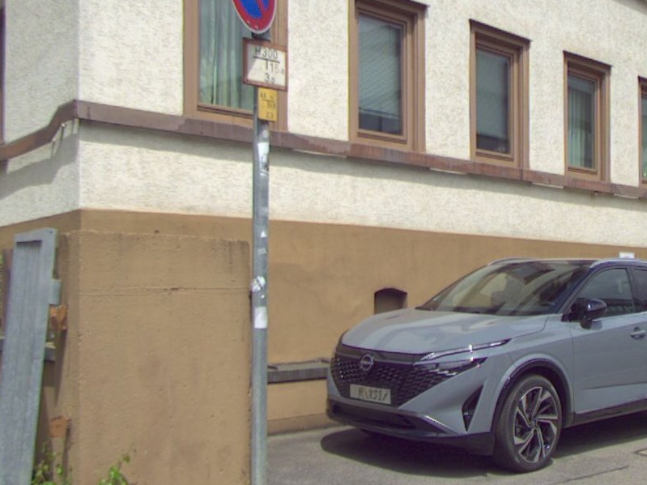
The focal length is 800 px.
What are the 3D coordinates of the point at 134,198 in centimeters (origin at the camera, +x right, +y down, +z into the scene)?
(-155, -34, 683)

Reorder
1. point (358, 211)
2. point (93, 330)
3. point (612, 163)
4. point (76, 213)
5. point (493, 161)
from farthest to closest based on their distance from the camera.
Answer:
point (612, 163) → point (493, 161) → point (358, 211) → point (76, 213) → point (93, 330)

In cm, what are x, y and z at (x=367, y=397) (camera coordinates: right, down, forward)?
(34, 115, 608)

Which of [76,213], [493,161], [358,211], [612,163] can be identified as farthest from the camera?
[612,163]

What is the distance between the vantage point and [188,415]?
661cm

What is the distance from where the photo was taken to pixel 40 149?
736 centimetres

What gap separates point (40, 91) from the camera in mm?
7341

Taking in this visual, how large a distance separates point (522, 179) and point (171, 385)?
7135 mm

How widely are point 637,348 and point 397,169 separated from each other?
3163mm

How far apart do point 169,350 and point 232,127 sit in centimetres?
396

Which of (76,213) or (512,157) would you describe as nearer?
(76,213)

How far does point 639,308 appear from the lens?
693cm

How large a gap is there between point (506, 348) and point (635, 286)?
6.32 ft

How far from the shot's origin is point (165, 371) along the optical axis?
3.60 m

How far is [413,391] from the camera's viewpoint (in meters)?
5.82

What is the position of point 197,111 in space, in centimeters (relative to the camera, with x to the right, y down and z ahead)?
(-110, -111, 729)

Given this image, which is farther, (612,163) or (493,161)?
(612,163)

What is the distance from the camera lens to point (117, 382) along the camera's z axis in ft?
11.4

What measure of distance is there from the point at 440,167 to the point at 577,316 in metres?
3.13

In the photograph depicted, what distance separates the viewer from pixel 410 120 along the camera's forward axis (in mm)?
8865

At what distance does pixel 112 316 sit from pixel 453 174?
6216 millimetres

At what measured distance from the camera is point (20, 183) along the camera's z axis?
7.75m

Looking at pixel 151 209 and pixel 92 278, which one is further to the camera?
pixel 151 209
